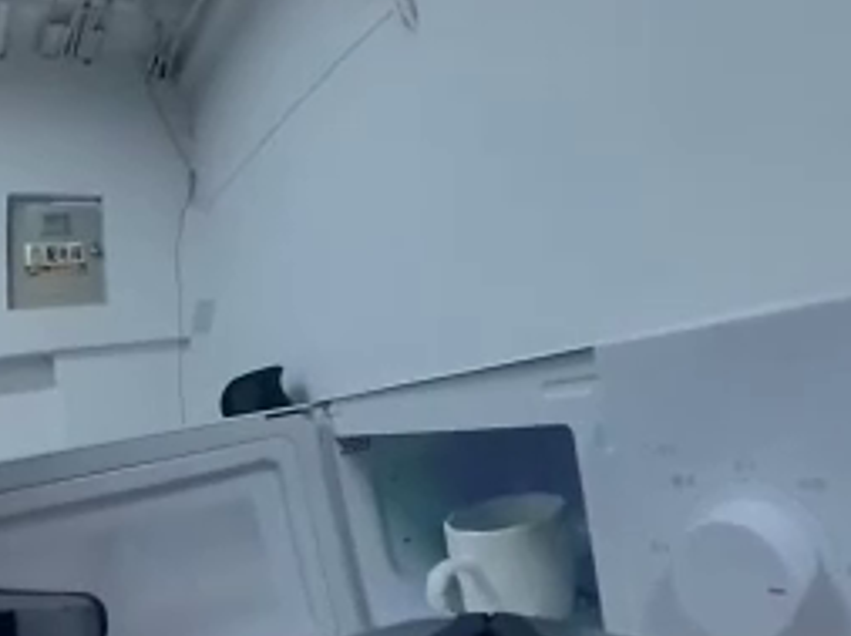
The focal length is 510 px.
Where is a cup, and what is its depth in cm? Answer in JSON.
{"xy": [506, 560], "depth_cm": 35.2}
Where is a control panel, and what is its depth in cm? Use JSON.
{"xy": [751, 516], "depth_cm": 12.3}
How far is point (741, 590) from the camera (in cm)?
12.2
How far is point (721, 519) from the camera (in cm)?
12.6
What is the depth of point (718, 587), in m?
0.128
